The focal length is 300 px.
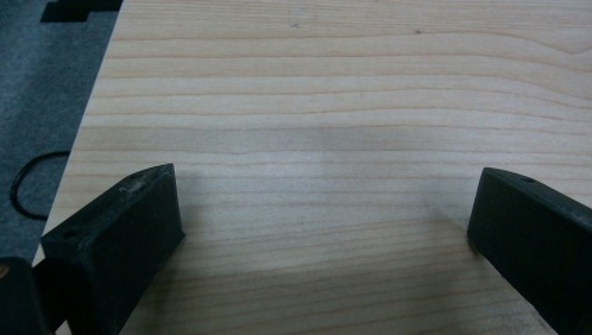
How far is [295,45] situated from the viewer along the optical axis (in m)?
0.131

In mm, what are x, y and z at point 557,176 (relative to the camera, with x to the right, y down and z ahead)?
(92, 3, 106)

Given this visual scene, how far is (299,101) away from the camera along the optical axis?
0.119 meters

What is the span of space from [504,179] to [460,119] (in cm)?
4.7

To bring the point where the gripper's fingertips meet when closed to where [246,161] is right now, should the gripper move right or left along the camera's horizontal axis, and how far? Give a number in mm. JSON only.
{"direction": "left", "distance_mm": 27}

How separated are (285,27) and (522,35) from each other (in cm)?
10.7

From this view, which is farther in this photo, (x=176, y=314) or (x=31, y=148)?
(x=31, y=148)

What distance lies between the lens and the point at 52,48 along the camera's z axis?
0.804m

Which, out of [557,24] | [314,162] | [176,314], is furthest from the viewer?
[557,24]

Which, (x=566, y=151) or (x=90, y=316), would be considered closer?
(x=90, y=316)

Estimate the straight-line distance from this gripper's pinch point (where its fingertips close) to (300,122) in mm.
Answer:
26

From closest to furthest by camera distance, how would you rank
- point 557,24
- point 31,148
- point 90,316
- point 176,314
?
point 90,316, point 176,314, point 557,24, point 31,148

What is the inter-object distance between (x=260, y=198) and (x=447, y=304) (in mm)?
66

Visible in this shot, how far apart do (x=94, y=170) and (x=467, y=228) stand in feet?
0.422

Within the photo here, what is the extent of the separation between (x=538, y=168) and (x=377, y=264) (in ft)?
0.228

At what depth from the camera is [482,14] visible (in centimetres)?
14.1

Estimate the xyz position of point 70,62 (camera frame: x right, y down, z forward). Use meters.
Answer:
(-0.590, -0.276, 0.785)

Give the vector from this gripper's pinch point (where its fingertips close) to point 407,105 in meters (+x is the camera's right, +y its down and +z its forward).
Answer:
(0.034, -0.032, 0.005)

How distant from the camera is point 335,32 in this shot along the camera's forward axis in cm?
13.5

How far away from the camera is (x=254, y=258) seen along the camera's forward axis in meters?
0.094

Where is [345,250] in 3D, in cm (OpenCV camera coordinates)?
(1.6, 2.6, 9.5)

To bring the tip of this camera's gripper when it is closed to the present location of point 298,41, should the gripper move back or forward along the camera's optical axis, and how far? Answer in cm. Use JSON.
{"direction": "forward", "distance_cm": 1.9}

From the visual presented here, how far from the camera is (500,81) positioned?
124mm

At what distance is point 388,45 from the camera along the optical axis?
13.2cm

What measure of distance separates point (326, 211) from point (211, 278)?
0.136ft

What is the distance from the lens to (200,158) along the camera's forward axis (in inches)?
4.28

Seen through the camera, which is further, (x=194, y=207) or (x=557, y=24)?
(x=557, y=24)
